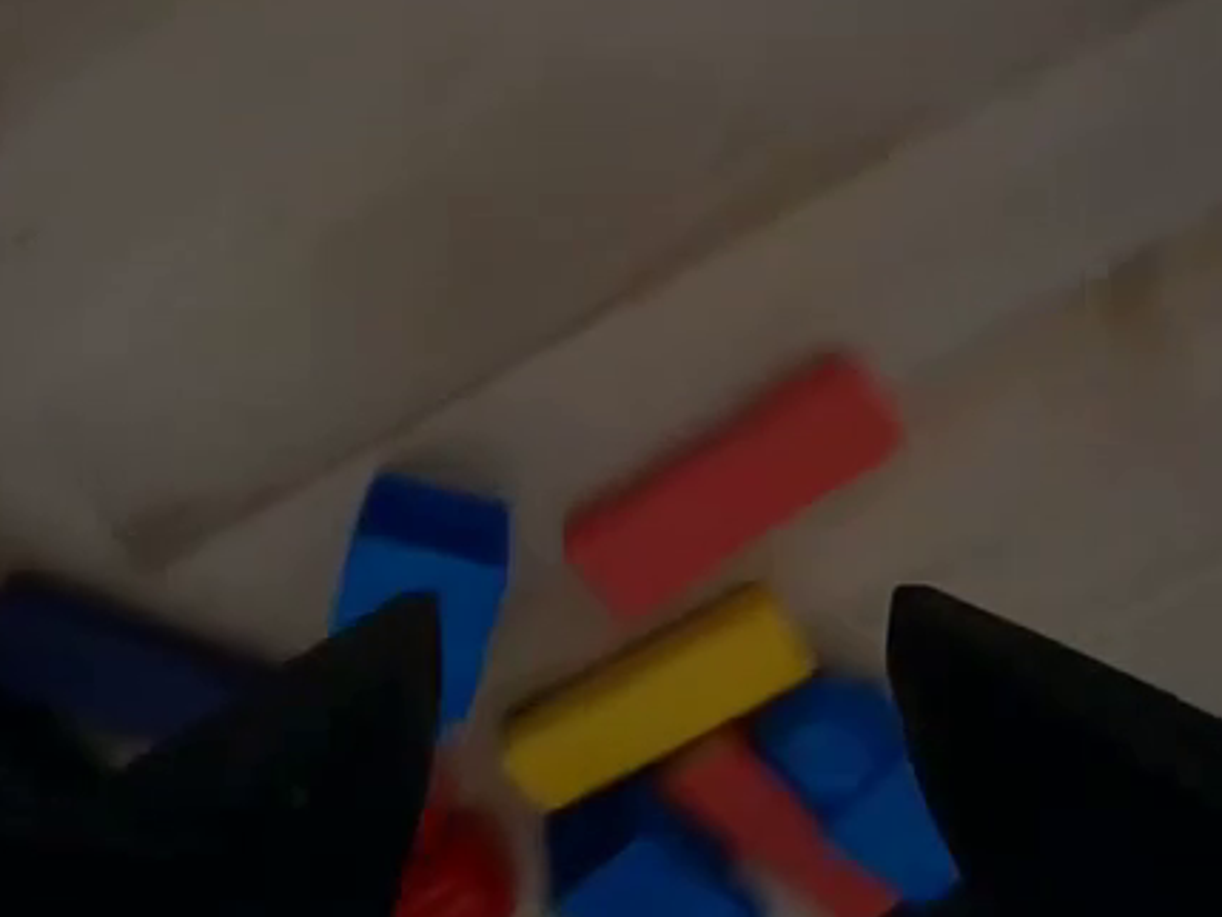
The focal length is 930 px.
Vertical direction of the yellow block @ 727,656 from the red block @ 816,437 in the frame: down
In the frame, the blue-and-red block @ 827,730 relative to the blue block @ 428,545 is on the right.
To place the blue block @ 428,545 at the yellow block @ 727,656, the robot would have to move it horizontally to the right in the image.
Since the blue block @ 428,545 won't move, the red block @ 816,437 must go to the left in the image to meet it.
For the blue-and-red block @ 827,730 versus the blue block @ 428,545 in the camera frame, the vertical direction is down.
